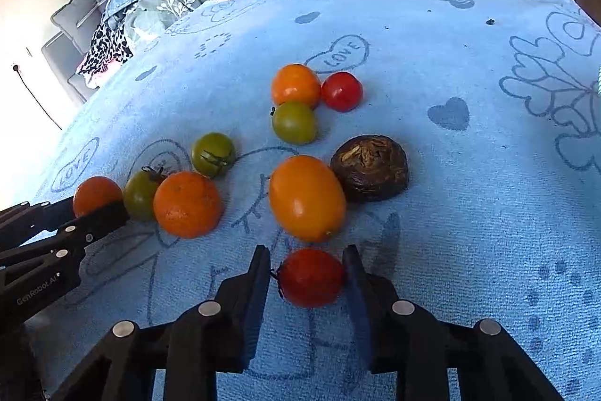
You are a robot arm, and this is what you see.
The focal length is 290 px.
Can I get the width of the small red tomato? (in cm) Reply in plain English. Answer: The span of the small red tomato from edge to edge is 2.7 centimeters.
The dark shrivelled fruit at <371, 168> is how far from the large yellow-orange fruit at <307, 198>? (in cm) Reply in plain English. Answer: Measured point to point, the large yellow-orange fruit at <307, 198> and the dark shrivelled fruit at <371, 168> are 3.7 centimeters apart.
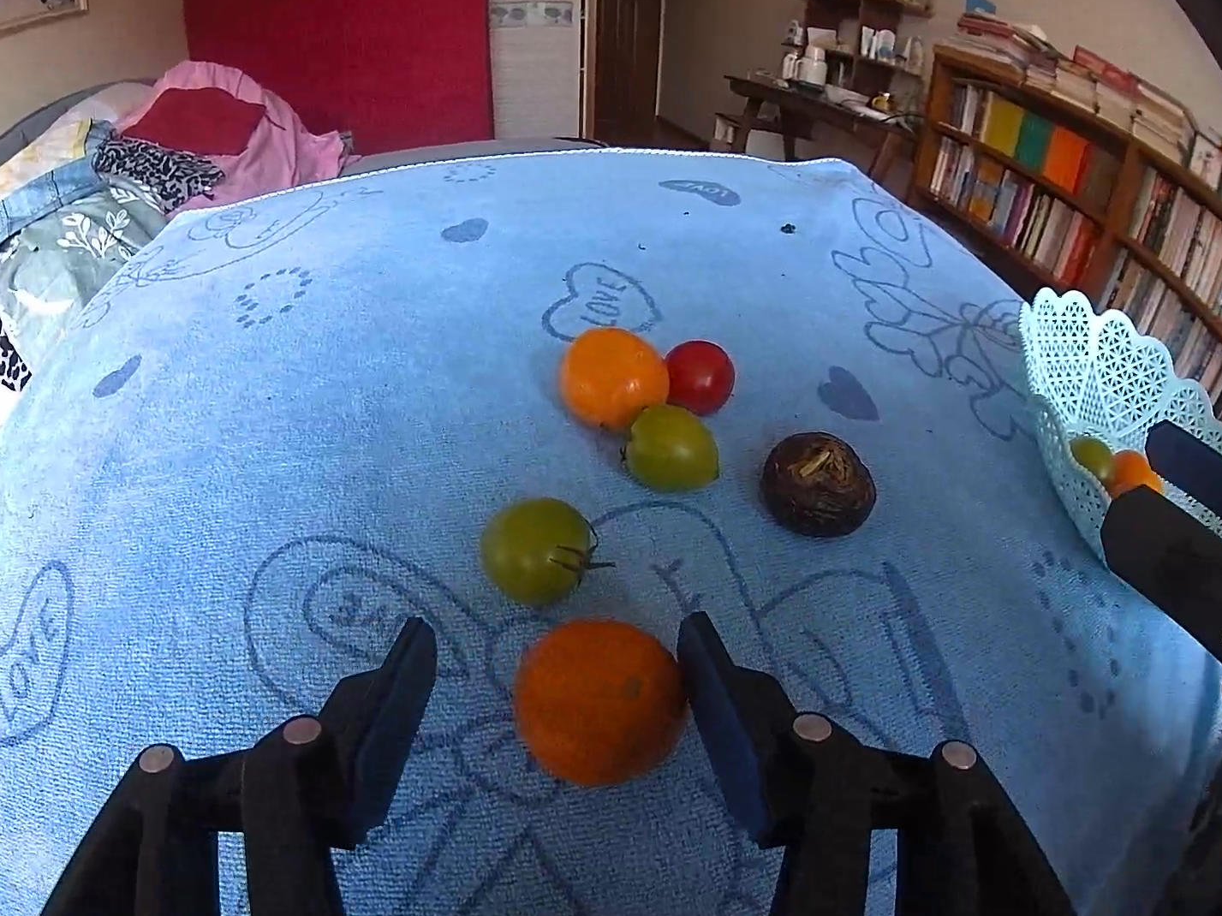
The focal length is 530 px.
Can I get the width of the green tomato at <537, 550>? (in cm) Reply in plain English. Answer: The span of the green tomato at <537, 550> from edge to edge is 2.8 centimeters.
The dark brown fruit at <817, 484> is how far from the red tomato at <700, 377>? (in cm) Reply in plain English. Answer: Measured point to point, the red tomato at <700, 377> and the dark brown fruit are 6.0 centimeters apart.
